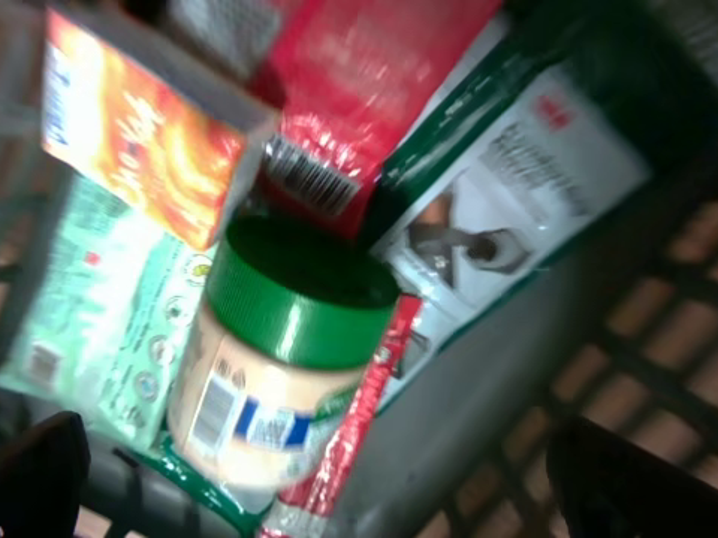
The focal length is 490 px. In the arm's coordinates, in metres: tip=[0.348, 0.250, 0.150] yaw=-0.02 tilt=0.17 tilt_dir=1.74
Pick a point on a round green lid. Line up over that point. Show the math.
Round green lid: pixel (301, 292)
Spot straight below the gripper: (315, 333)
Offset right in the picture ~ -0.004 m
Offset up in the picture ~ 0.013 m
Picture right, in the arm's axes = (cos(yaw), sin(yaw)) = (cos(-0.02), sin(-0.02)) = (1.000, -0.020)
Picture up, in the arm's axes = (-sin(yaw), cos(yaw)) = (0.020, 1.000)
Move = offset right * picture right + offset up * picture up = -0.004 * (1.000, -0.020) + 0.013 * (0.020, 1.000) = (-0.004, 0.013) m
Target = tip + move = (0.348, 0.250) + (-0.004, 0.013) = (0.344, 0.263) m
Length of the move = sqrt((-0.004)**2 + 0.013**2) = 0.014 m
Lined up before the move (within 0.02 m)? 0.014 < 0.02, so yes
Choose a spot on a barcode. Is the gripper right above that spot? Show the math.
Barcode: pixel (317, 186)
Spot straight below the gripper: (315, 333)
Offset right in the picture ~ -0.001 m
Offset up in the picture ~ 0.038 m
Picture right, in the arm's axes = (cos(yaw), sin(yaw)) = (cos(-0.02), sin(-0.02)) = (1.000, -0.020)
Picture up, in the arm's axes = (-sin(yaw), cos(yaw)) = (0.020, 1.000)
Move = offset right * picture right + offset up * picture up = -0.001 * (1.000, -0.020) + 0.038 * (0.020, 1.000) = (0.000, 0.038) m
Target = tip + move = (0.348, 0.250) + (0.000, 0.038) = (0.348, 0.288) m
Length of the move = sqrt(0.000**2 + 0.038**2) = 0.038 m
Lined up (within 0.02 m)? 0.038 >= 0.02, so no
